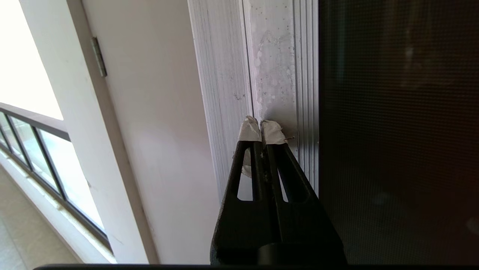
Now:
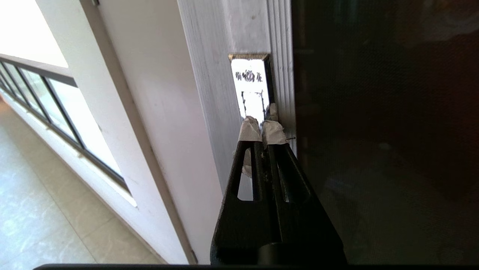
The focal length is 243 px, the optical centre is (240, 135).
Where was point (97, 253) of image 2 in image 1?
out of view
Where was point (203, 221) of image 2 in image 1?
out of view
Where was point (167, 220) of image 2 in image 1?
out of view
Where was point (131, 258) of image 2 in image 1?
out of view
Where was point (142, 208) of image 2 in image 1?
out of view
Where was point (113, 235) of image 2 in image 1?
out of view
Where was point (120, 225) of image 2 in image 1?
out of view
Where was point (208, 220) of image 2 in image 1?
out of view
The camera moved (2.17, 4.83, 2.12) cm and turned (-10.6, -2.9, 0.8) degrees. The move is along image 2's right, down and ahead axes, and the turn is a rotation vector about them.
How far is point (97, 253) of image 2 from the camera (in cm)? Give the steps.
Match in image 1: out of view, so can't triangulate
Estimated depth ≈ 176.6 cm
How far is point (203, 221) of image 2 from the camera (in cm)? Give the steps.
Match in image 1: out of view, so can't triangulate
Estimated depth ≈ 82.8 cm
